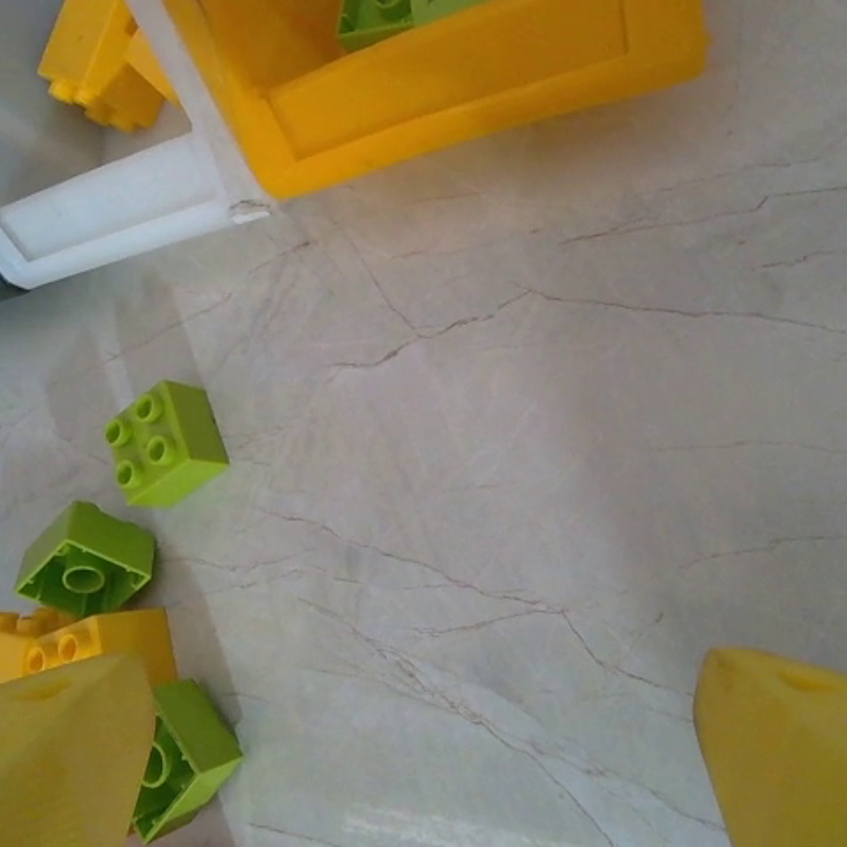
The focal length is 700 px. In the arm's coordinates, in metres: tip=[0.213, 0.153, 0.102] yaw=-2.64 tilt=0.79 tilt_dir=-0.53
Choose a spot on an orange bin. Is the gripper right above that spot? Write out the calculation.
Orange bin: at (318, 115)
Spot straight below the gripper: (590, 629)
Offset right in the picture ≈ -0.052 m
Offset up in the picture ≈ 0.132 m
Picture right, in the arm's axes = (cos(yaw), sin(yaw)) = (cos(-2.64), sin(-2.64)) = (-0.877, -0.481)
Picture up, in the arm's axes = (-sin(yaw), cos(yaw)) = (0.481, -0.877)
Move = offset right * picture right + offset up * picture up = -0.052 * (-0.877, -0.481) + 0.132 * (0.481, -0.877) = (0.109, -0.091) m
Goal = tip + move = (0.213, 0.153) + (0.109, -0.091) = (0.322, 0.062) m
Length of the move = sqrt(0.109^2 + (-0.091)^2) = 0.142 m
Lined up (within 0.02 m)? 0.142 >= 0.02, so no
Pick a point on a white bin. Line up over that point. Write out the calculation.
White bin: at (59, 194)
Spot straight below the gripper: (590, 629)
Offset right in the picture ≈ -0.154 m
Offset up in the picture ≈ 0.137 m
Picture right, in the arm's axes = (cos(yaw), sin(yaw)) = (cos(-2.64), sin(-2.64)) = (-0.877, -0.481)
Picture up, in the arm's axes = (-sin(yaw), cos(yaw)) = (0.481, -0.877)
Move = offset right * picture right + offset up * picture up = -0.154 * (-0.877, -0.481) + 0.137 * (0.481, -0.877) = (0.201, -0.046) m
Goal = tip + move = (0.213, 0.153) + (0.201, -0.046) = (0.414, 0.107) m
Length of the move = sqrt(0.201^2 + (-0.046)^2) = 0.206 m
Lined up before the move (within 0.02 m)? 0.206 >= 0.02, so no
